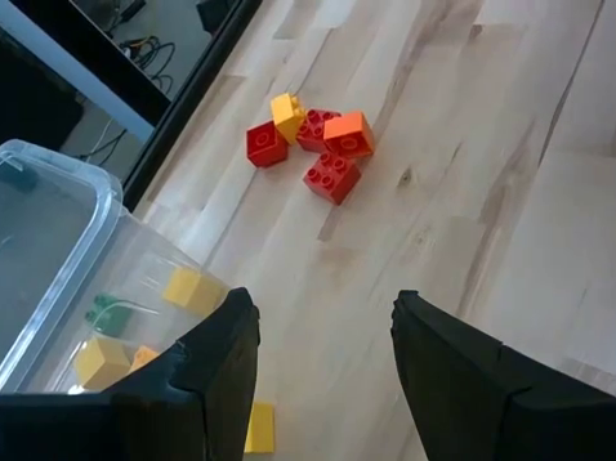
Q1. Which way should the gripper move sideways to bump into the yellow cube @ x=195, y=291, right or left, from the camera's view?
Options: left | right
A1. left

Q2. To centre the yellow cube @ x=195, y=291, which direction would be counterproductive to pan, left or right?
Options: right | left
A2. right

